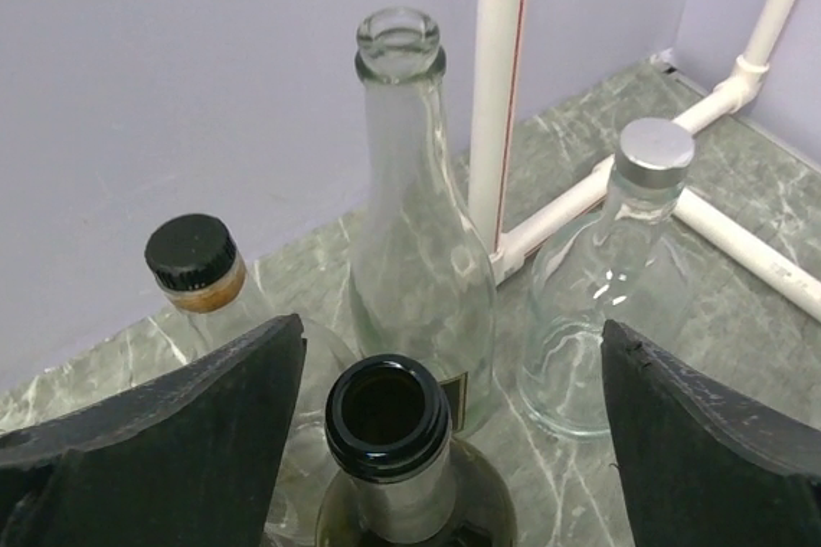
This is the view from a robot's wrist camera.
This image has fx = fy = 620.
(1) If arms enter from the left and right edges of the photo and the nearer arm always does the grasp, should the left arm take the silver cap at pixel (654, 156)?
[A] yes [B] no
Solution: B
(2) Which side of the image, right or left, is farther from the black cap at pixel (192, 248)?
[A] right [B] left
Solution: A
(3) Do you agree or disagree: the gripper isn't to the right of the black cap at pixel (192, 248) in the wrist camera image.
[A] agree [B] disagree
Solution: B
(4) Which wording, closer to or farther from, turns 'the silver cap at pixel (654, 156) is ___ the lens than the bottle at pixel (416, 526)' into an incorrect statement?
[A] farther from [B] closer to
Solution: B
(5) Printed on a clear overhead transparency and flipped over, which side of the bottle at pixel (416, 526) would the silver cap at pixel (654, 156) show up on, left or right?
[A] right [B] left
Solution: B
